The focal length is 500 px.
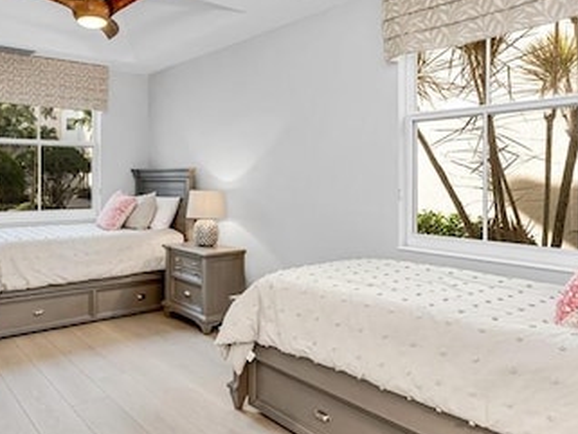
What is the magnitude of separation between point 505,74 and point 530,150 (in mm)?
453

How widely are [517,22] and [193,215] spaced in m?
2.71

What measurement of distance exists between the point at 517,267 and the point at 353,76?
5.11 ft

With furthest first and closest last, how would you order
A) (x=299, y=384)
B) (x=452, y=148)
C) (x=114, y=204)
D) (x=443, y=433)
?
1. (x=114, y=204)
2. (x=452, y=148)
3. (x=299, y=384)
4. (x=443, y=433)

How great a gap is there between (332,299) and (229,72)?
2831 mm

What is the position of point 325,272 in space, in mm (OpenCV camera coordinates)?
(161, 289, 2789)

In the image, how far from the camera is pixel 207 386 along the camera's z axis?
3072mm

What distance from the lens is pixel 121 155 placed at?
17.5 feet

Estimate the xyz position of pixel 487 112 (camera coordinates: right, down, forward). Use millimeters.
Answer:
(1097, -621, 3185)

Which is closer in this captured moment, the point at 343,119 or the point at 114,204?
the point at 343,119

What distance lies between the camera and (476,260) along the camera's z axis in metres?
3.15

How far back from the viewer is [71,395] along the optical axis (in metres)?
2.75

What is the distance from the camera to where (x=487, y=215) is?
3243mm

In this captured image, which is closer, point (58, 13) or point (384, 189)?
point (384, 189)

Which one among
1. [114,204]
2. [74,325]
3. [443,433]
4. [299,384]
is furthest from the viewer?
[114,204]

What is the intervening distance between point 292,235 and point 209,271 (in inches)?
29.3

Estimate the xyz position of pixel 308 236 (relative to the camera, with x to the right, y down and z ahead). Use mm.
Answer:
(113, 141, 3969)

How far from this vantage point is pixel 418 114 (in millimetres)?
3409

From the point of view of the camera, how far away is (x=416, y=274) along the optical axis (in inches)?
112

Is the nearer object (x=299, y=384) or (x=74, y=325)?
(x=299, y=384)

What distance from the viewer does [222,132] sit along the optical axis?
4.62m

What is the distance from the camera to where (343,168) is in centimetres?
371

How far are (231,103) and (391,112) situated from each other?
5.41 ft
